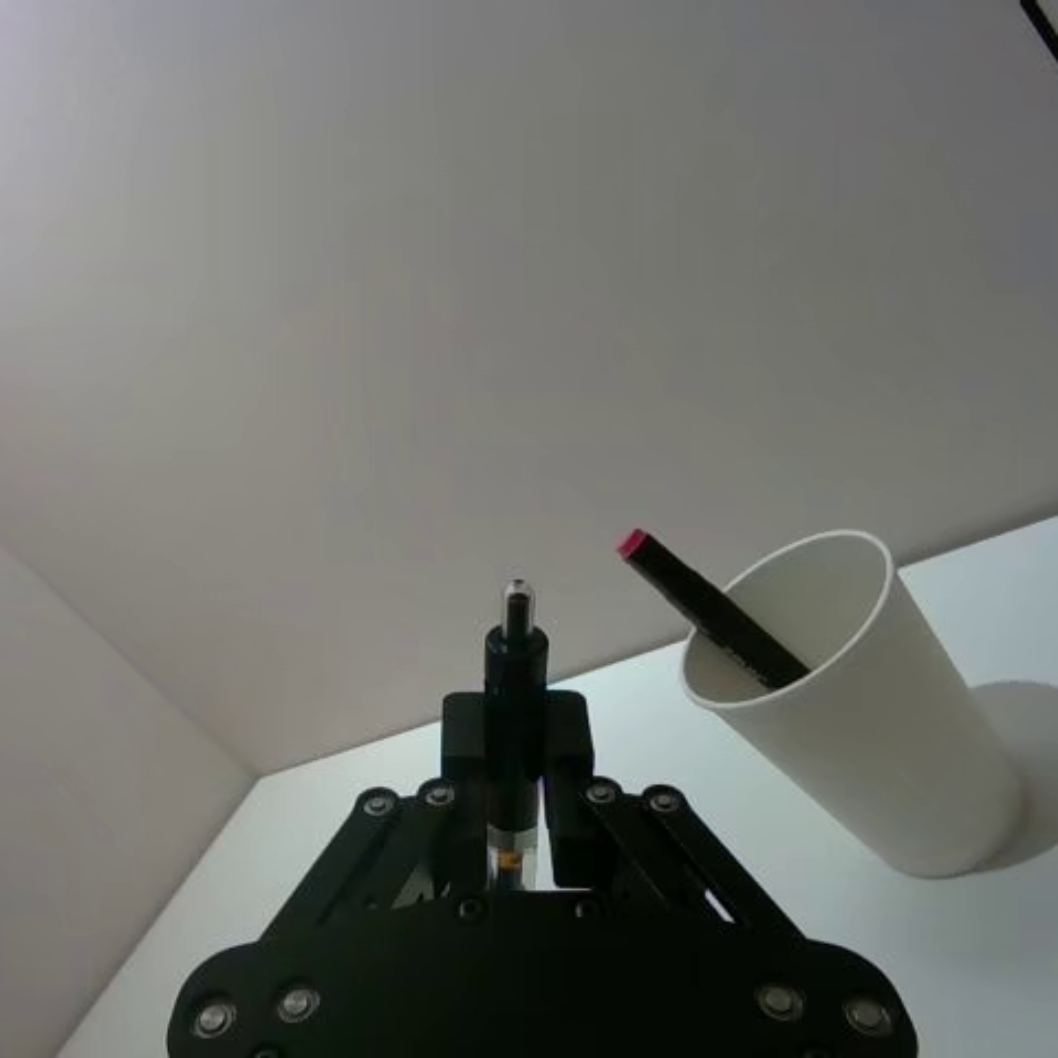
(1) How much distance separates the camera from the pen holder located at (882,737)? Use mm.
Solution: Its depth is about 286 mm.
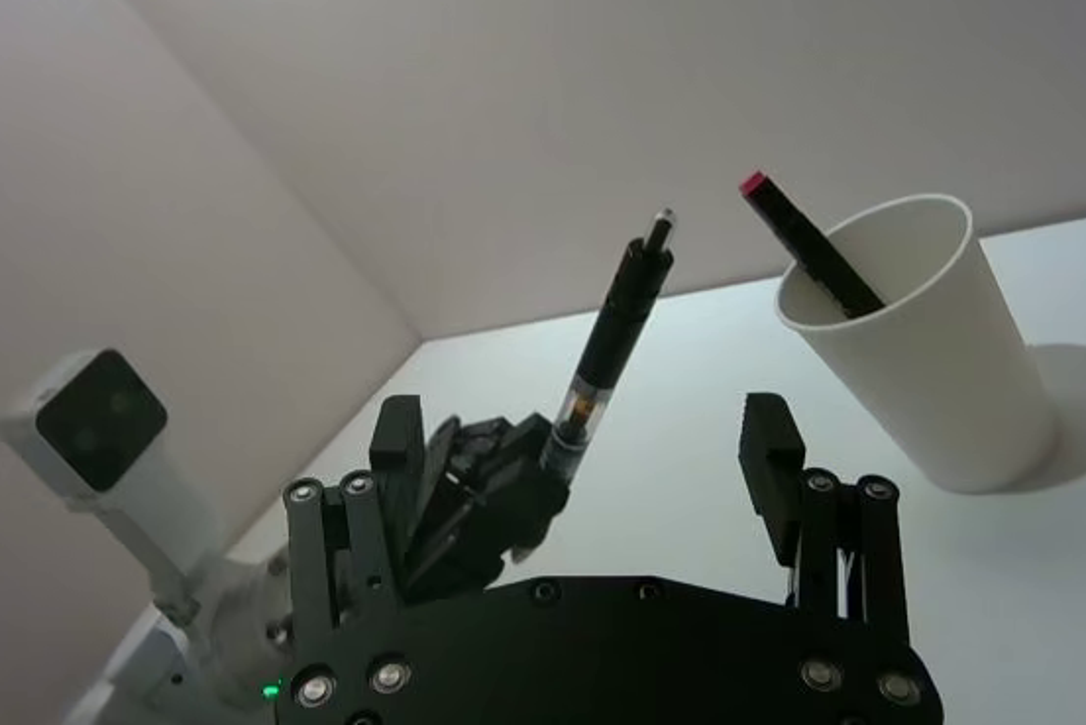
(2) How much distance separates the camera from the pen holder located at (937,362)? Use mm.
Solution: Its depth is about 302 mm.
